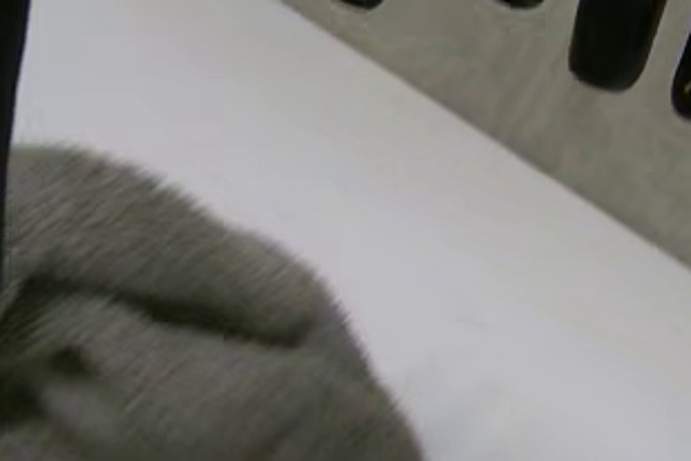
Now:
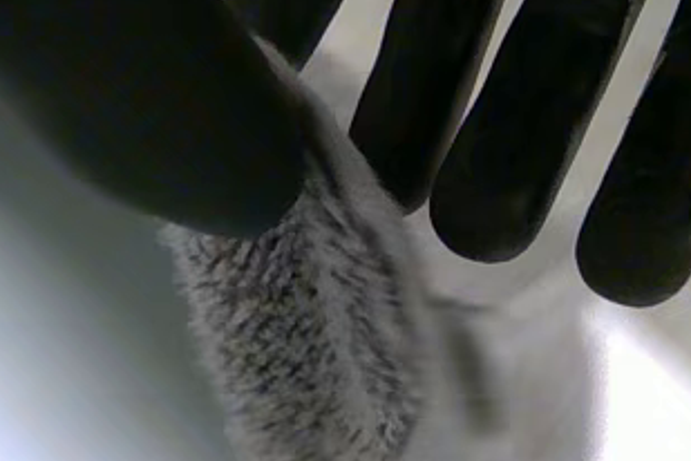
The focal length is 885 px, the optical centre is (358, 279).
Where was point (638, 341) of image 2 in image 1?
out of view
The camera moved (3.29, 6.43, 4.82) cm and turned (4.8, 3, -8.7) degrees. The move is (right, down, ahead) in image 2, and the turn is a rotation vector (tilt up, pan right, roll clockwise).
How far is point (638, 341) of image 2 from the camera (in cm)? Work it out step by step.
Match in image 1: out of view, so can't triangulate
Depth by eye ≈ 58.6 cm
